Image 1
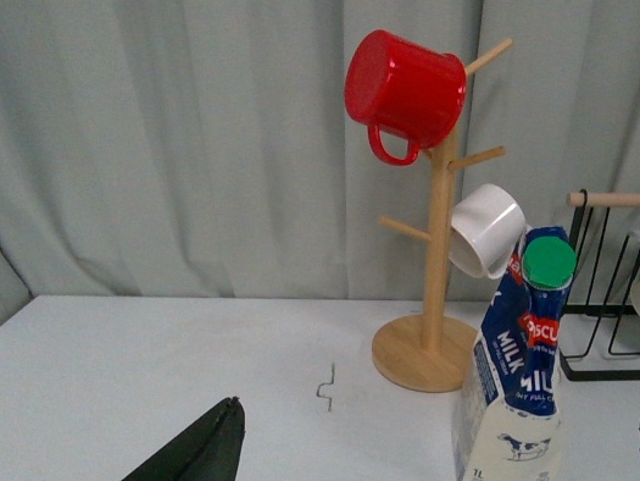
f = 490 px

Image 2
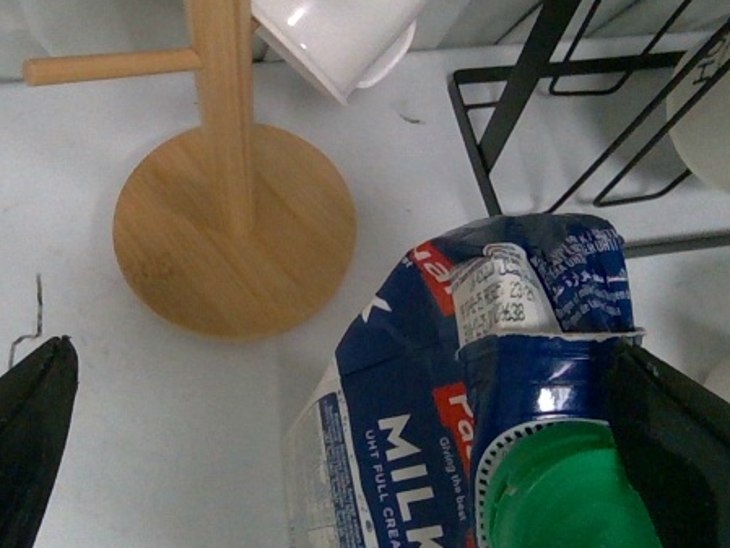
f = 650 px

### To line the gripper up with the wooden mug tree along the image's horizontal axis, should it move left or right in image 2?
left

